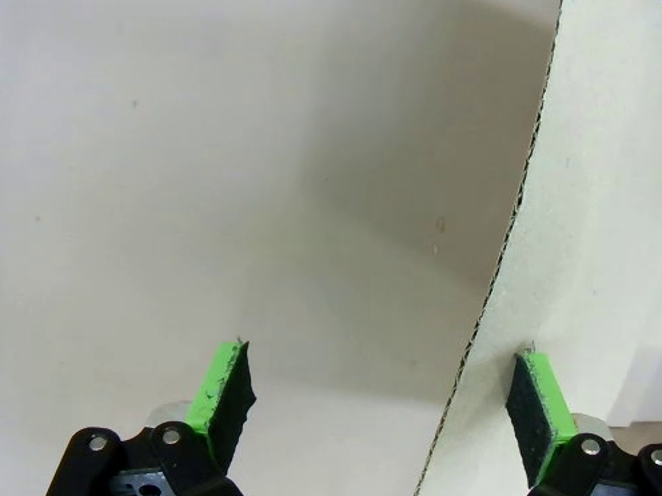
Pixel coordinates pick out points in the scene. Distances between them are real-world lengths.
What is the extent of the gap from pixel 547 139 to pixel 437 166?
154mm

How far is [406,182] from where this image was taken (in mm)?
274

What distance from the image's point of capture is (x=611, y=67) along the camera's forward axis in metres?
0.123

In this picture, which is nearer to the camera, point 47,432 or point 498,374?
point 498,374

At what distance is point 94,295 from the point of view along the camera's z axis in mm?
282

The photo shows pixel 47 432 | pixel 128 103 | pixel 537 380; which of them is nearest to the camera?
pixel 537 380

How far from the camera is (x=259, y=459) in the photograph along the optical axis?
12.43 inches

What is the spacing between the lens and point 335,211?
0.276 meters

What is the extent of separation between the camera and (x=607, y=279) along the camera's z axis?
15.2 cm

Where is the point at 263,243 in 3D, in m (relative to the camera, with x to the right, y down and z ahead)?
(-0.039, -0.003, 0.279)

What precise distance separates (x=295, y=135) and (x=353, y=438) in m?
0.203

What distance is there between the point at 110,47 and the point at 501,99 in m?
0.233

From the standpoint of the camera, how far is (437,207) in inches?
10.96

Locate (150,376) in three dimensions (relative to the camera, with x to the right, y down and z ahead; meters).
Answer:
(-0.120, 0.085, 0.297)

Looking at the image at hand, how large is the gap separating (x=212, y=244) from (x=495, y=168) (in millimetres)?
173

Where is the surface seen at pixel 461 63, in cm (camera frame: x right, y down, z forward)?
(7.5, -10.7, 25.9)

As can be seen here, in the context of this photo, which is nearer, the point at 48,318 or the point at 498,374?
the point at 498,374

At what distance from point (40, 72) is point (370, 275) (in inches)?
9.48

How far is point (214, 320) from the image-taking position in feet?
0.949

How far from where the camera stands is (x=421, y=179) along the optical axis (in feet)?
0.899

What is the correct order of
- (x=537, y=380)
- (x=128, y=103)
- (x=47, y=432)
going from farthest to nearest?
1. (x=47, y=432)
2. (x=128, y=103)
3. (x=537, y=380)

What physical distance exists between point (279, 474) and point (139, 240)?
0.188 meters
